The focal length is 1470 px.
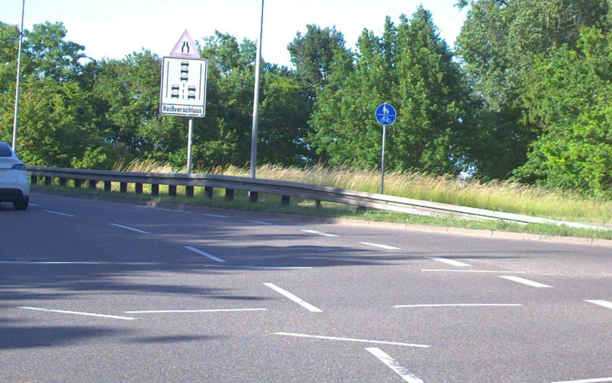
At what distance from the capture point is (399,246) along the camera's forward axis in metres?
24.9

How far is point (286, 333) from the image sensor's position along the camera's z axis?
13.2 metres

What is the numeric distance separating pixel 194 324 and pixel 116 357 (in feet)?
7.45

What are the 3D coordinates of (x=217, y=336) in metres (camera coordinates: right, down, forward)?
(-0.78, 1.27, 12.95)

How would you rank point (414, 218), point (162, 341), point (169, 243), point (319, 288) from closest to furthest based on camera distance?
point (162, 341), point (319, 288), point (169, 243), point (414, 218)

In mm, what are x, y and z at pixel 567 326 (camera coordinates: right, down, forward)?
(2581, 1324, 14520)

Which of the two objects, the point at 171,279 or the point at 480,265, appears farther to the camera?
the point at 480,265

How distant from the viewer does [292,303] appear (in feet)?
52.1

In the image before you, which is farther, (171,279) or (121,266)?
(121,266)

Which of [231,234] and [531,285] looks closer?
[531,285]

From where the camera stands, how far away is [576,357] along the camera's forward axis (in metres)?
12.1

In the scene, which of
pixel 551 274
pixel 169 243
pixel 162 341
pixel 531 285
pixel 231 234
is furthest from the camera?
pixel 231 234

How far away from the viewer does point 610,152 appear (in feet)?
253

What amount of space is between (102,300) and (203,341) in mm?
3252

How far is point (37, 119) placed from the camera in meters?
71.2

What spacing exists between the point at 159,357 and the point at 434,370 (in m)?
2.18

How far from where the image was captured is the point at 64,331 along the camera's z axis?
1294 cm

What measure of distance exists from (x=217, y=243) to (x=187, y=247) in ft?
4.31

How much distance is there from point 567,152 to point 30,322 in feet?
218

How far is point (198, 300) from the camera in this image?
52.3 feet

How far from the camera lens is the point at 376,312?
15.2 meters

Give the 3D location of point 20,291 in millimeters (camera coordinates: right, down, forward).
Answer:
(-3131, 1090, 16054)

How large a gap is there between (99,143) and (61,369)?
63.1m
